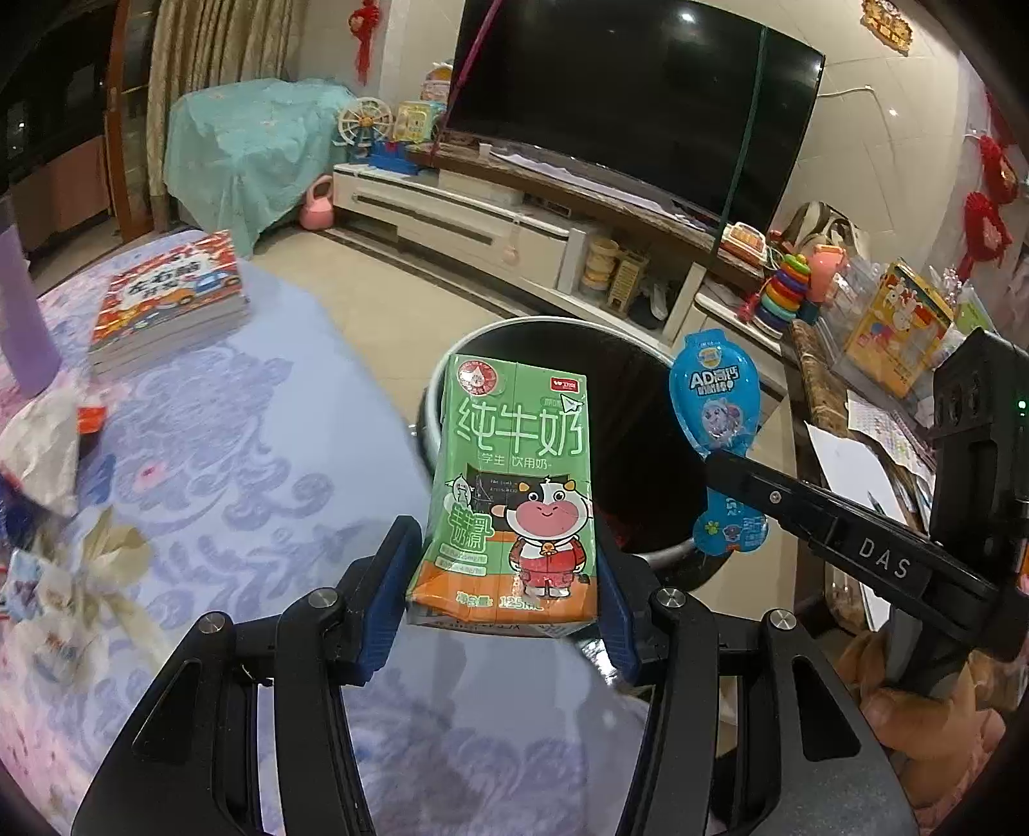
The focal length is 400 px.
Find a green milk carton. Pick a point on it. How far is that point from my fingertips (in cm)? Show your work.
Where the fingertips would meet: at (494, 526), depth ≈ 13.1 cm
Green milk carton: at (509, 561), depth ≈ 9.2 cm
Ahead = object depth − fingertip depth = 9.2 − 13.1 = -3.9 cm
Right of the fingertips ≈ 0.4 cm
Down from the fingertips ≈ -0.1 cm
Straight-line distance = √(ahead² + right² + down²) = √((-3.9)² + 0.4² + (-0.1)²) = 3.9 cm
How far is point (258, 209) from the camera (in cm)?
125.0
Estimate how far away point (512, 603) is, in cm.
8.6
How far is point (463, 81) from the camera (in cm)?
98.3
